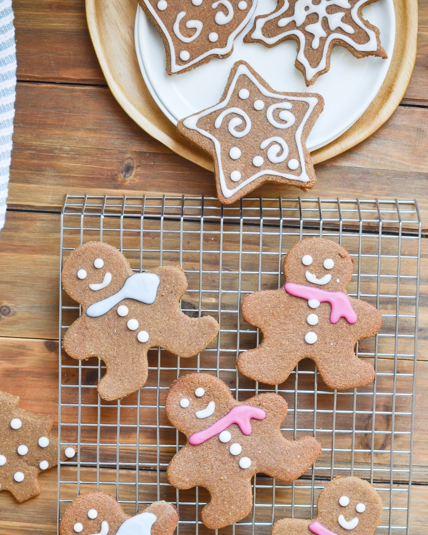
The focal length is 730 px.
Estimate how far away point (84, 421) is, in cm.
52.4
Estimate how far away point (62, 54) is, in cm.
52.6
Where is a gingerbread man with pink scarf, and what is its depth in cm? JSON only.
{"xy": [311, 320], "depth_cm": 48.9}
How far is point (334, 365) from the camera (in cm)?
49.3
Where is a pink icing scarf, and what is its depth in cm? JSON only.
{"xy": [228, 420], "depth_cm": 49.3}
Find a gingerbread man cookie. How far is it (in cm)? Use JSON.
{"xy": [127, 316], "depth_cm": 49.5}
